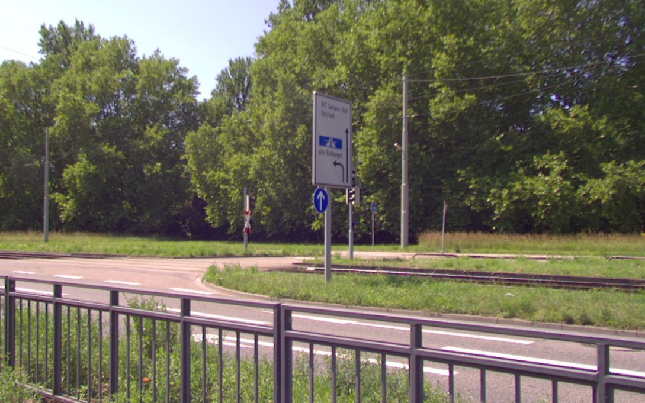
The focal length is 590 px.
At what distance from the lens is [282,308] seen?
40.9 ft

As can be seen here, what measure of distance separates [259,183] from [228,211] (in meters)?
14.1

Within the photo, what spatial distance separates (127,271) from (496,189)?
1058 inches

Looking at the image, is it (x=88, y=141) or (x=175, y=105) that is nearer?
(x=88, y=141)

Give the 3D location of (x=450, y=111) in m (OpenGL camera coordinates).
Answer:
(8.37, 5.82, -41.22)

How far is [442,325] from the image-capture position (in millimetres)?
10575

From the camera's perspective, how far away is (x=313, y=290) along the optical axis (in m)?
13.2

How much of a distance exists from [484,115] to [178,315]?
129 feet

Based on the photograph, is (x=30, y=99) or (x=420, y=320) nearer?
(x=420, y=320)

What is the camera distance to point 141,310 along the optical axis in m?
11.0

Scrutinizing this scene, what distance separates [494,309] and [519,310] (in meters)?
0.46

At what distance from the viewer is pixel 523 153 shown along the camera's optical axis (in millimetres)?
44262

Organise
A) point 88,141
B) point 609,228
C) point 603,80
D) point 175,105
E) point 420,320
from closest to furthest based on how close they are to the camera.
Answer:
point 420,320 → point 609,228 → point 603,80 → point 88,141 → point 175,105

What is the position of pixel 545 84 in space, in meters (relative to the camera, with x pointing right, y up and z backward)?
(15.72, 8.11, -45.11)

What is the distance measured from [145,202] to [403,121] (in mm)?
31632

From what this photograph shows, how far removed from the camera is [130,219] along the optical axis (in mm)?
62568

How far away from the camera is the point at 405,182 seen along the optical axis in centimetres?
3673

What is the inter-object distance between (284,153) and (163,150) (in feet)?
66.2

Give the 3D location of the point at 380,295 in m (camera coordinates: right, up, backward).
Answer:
(1.14, -1.88, -12.28)

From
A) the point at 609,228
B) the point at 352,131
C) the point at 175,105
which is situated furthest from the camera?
the point at 175,105

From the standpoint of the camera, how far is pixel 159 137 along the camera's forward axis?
6199cm

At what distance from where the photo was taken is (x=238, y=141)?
5277 centimetres

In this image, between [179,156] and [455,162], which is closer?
[455,162]
